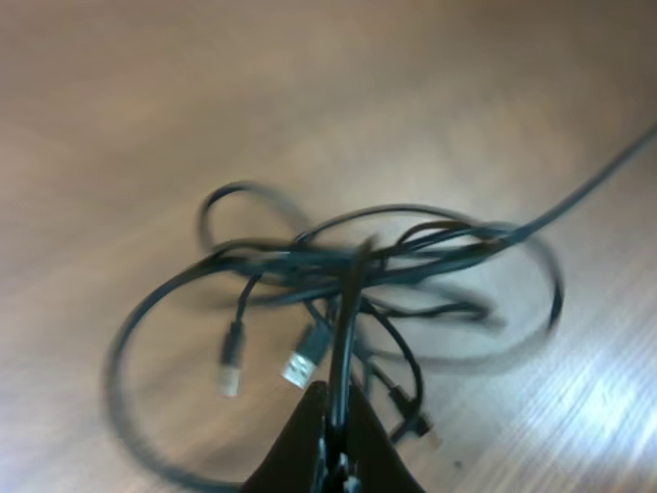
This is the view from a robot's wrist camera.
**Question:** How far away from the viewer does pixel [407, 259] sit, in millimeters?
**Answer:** 343

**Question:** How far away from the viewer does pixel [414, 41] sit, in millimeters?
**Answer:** 414

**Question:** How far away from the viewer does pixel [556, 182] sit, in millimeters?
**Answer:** 425

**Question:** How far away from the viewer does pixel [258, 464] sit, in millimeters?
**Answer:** 267

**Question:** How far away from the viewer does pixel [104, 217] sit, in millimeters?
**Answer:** 279

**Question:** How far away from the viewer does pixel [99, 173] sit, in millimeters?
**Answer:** 285

